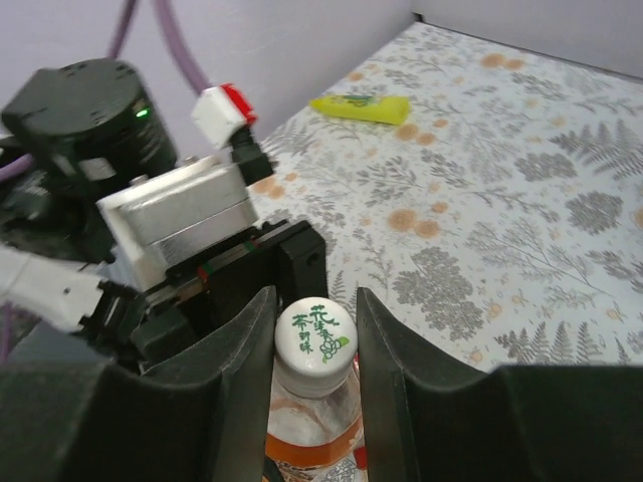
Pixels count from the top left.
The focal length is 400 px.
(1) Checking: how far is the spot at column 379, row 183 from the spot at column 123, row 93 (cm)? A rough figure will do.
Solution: 47 cm
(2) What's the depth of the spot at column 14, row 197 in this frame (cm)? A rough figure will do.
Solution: 24 cm
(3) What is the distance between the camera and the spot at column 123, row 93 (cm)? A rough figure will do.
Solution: 18 cm
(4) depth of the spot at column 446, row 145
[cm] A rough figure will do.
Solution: 60 cm
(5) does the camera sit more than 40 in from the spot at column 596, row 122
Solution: no
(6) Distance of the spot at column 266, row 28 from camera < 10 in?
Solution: no
